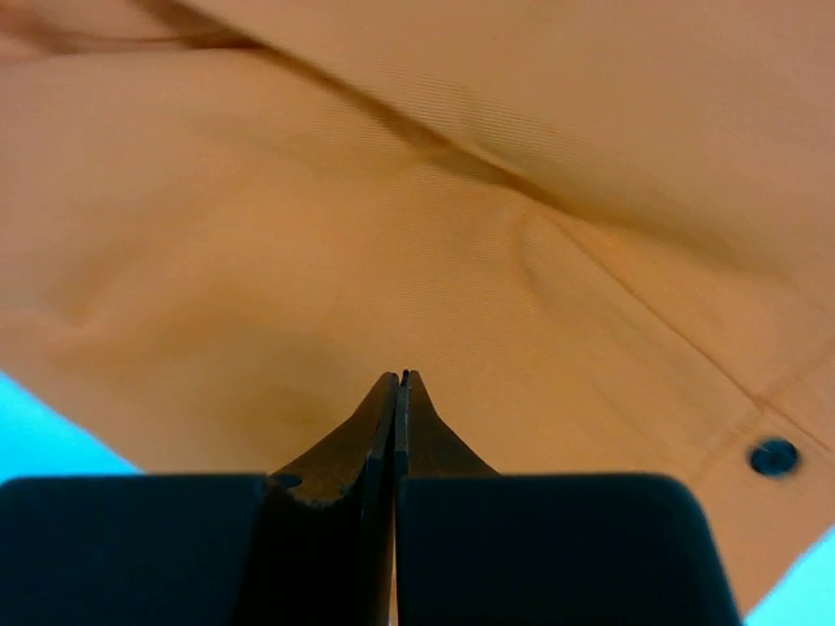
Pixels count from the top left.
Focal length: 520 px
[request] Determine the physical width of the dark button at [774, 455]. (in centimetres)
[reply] 2.5 centimetres.
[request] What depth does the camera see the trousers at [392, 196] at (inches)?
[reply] 9.4 inches.
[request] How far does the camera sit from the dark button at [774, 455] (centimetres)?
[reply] 23.9 centimetres.
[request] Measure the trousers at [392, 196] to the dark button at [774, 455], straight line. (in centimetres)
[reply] 21.6 centimetres.
